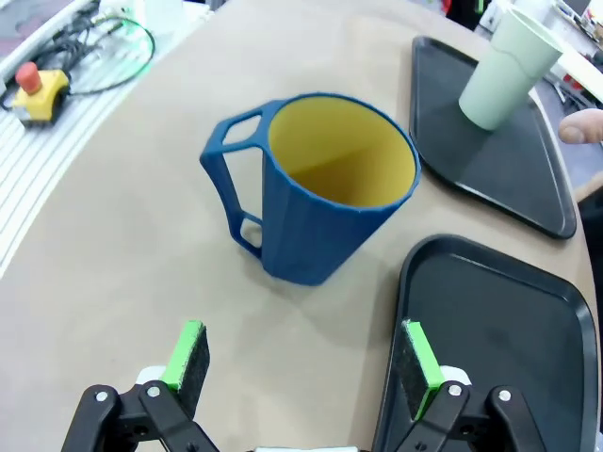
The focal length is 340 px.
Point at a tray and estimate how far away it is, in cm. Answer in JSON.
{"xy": [503, 320], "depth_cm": 26.4}
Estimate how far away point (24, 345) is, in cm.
17.7
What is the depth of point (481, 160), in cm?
36.3
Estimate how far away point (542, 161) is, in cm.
40.8
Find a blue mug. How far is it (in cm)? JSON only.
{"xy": [342, 167], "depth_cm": 21.4}
